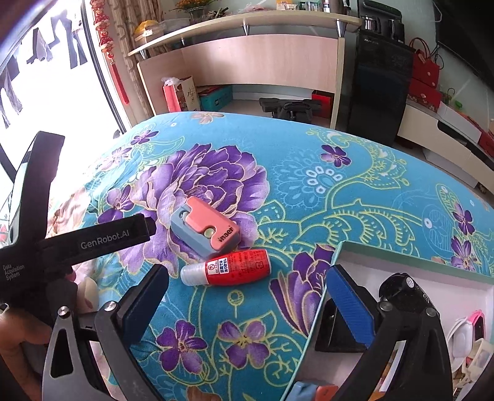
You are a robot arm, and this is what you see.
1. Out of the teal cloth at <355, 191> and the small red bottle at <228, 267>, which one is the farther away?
the teal cloth
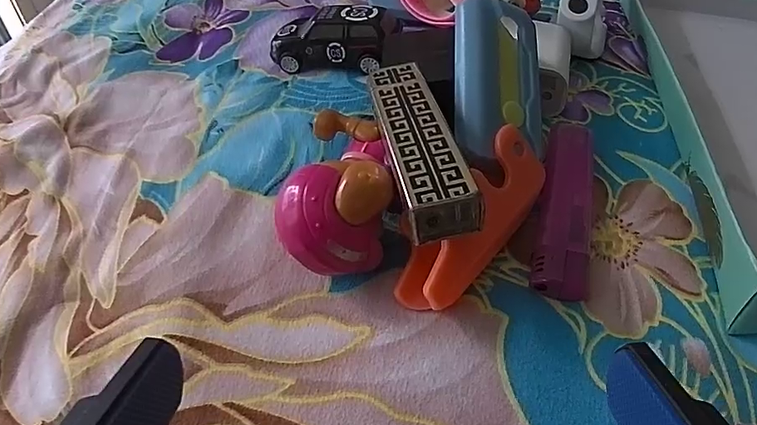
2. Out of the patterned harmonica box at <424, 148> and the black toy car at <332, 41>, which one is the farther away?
the black toy car
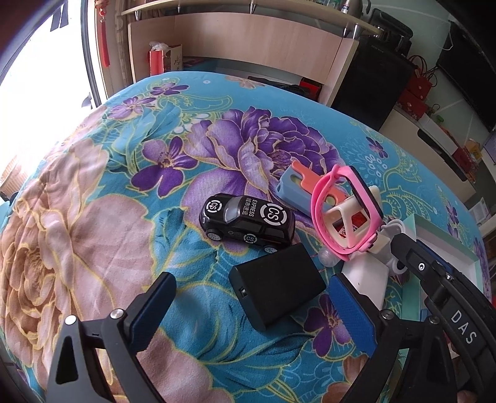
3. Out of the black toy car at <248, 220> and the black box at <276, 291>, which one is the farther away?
the black toy car
